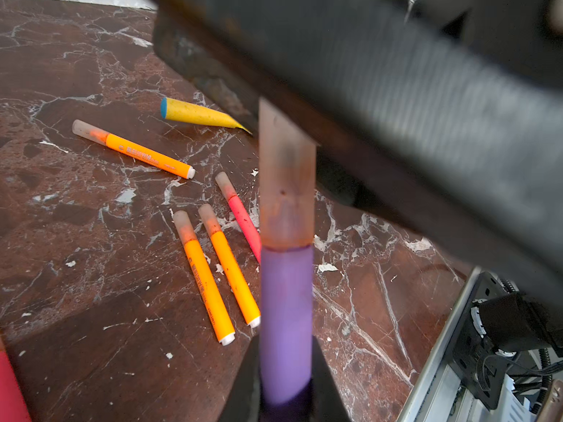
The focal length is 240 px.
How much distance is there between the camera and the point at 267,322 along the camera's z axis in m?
0.07

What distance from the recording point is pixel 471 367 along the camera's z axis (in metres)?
0.30

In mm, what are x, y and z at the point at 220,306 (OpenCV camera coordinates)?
(-57, 84, 231)

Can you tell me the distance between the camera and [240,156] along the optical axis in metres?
0.36

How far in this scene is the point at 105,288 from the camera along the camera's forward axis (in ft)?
0.71

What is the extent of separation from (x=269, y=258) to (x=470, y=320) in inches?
15.94

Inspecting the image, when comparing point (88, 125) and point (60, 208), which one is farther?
point (88, 125)

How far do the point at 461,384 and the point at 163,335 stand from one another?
34.6cm

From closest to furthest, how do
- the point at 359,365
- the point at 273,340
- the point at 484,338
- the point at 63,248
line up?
the point at 273,340 → the point at 63,248 → the point at 359,365 → the point at 484,338

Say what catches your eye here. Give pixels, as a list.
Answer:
- pen cap [286, 191]

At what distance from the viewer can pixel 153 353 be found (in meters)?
0.21

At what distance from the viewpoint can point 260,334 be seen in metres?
0.07

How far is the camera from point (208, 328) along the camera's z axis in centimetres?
22.9

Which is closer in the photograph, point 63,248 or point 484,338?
point 63,248

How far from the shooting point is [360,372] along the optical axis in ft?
0.84

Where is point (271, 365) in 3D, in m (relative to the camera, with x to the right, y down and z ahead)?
(-0.003, 0.039, 0.066)

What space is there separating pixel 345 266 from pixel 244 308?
0.15 meters

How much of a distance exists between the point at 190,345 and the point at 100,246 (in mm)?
121
